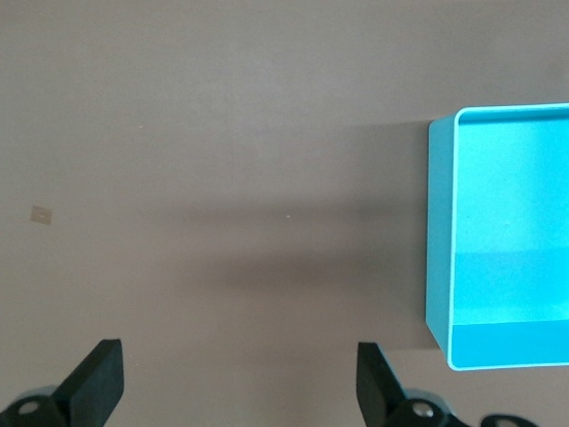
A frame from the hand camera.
(1) camera to the bin at [439, 237] distance pls
(Unit: cm)
Solution: 52.3 centimeters.
(2) Pick the nearer of the point at [88, 173] and the point at [555, 423].
Solution: The point at [88, 173].
(3) distance from the bin at [439, 237] to the point at [302, 215] (cm)?
Solution: 18.3 centimeters.
(4) the depth at the point at [162, 98] (cm)?
Solution: 53.2 centimeters.
(5) Estimate, in the real 3D scene, the distance from the point at [555, 423] to the point at [124, 215]. (Unit: cm)
Solution: 73.1 centimeters.
(6) If I'm looking through this camera, how far away is the point at [128, 207] (cm)?
Solution: 55.8 centimeters.
(7) What is the distance between the point at [162, 98] and the point at [128, 207], measured point to point (cm)?
Solution: 16.0 centimeters.
(8) Estimate how far from the lens the point at [275, 60] is. (Unit: cm)
Solution: 52.7 centimeters.
